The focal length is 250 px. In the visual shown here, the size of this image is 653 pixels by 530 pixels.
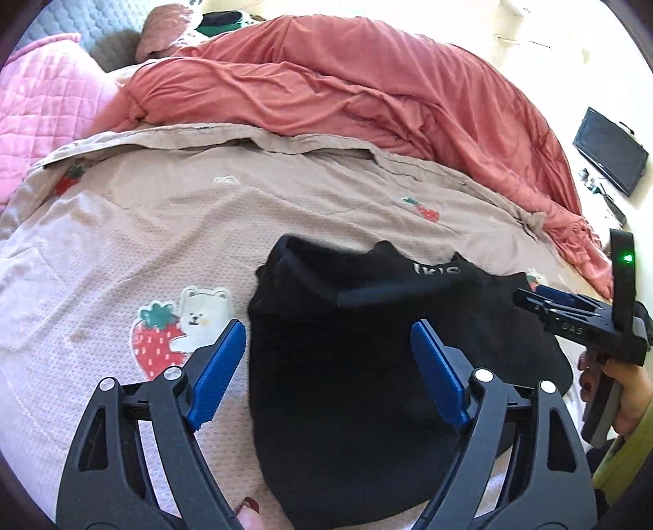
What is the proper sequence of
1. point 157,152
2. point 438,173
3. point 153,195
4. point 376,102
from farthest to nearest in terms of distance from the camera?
point 438,173 → point 376,102 → point 157,152 → point 153,195

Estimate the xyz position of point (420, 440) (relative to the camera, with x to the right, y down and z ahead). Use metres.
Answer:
(0.067, 0.128, 0.135)

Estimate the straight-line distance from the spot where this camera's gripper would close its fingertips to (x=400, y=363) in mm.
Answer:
84

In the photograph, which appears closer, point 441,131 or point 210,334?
point 210,334

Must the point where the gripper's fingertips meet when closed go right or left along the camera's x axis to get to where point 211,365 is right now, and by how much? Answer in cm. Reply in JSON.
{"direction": "left", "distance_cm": 4.1}

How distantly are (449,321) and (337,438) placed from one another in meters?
0.151

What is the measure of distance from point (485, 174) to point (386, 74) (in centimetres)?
35.8

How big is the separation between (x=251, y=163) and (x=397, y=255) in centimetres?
24.8

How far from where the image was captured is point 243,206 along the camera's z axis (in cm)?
26.9

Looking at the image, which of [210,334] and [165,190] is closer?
[210,334]

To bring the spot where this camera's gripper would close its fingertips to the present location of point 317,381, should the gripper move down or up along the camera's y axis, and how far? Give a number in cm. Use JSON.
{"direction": "down", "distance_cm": 4.9}

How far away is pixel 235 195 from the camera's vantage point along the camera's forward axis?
270 mm

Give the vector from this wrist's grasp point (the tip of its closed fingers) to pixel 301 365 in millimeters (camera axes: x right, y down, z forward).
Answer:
(-17, 40, 36)

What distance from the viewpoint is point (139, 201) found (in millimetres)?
232

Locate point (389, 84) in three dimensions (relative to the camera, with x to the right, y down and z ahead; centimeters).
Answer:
(14.0, -38.9, 44.5)

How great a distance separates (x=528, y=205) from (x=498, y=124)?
268 millimetres

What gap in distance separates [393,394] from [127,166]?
0.396m

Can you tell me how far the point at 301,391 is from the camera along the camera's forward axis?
153 mm

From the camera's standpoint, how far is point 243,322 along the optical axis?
7.48 inches

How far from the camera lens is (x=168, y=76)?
1.093 feet

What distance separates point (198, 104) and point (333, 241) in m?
0.363

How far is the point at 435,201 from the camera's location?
446 millimetres

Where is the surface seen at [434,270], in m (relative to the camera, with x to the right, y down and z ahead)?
(0.134, 0.013, 0.291)

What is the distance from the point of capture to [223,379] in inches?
3.33

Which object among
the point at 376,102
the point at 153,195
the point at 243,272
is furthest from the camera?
the point at 376,102

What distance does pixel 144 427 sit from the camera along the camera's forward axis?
10.6cm
